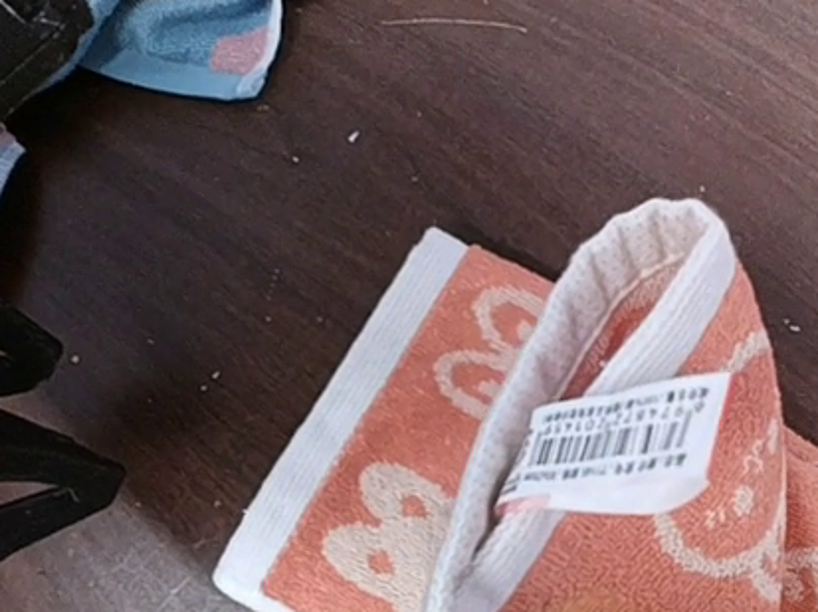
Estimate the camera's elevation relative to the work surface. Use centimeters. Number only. 19.6
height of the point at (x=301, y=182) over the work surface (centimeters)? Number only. 0.0
